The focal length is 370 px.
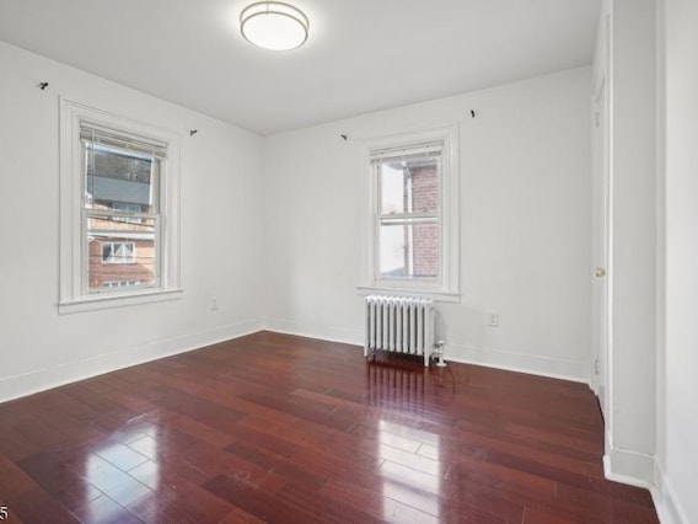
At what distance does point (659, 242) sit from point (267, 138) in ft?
14.1

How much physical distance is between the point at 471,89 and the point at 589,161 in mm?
1196

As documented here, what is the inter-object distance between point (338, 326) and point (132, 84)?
3.16m

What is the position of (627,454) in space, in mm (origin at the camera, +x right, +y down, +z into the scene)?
(1288, 892, 1794)

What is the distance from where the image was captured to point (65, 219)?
2.93m

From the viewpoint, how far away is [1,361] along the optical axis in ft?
8.50

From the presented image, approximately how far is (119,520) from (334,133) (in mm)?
3894

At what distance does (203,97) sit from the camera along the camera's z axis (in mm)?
3622

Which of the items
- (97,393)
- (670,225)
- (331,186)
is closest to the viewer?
(670,225)

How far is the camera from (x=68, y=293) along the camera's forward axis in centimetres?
296

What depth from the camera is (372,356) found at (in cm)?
380

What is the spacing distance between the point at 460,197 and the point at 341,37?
1.79m

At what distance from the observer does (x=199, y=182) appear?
4065 mm

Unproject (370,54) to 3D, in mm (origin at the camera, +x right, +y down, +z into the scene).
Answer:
(159, -1568, 2847)

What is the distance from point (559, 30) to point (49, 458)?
3999mm

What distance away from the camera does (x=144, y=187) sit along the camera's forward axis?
11.9 ft

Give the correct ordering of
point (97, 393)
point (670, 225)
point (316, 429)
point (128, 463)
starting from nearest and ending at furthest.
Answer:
point (670, 225) < point (128, 463) < point (316, 429) < point (97, 393)

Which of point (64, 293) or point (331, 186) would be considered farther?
point (331, 186)

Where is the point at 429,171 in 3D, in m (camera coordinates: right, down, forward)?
(0.82, -0.93, 3.89)

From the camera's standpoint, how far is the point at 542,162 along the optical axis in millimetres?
3259

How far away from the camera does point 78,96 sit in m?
2.99

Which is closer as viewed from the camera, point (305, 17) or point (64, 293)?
point (305, 17)
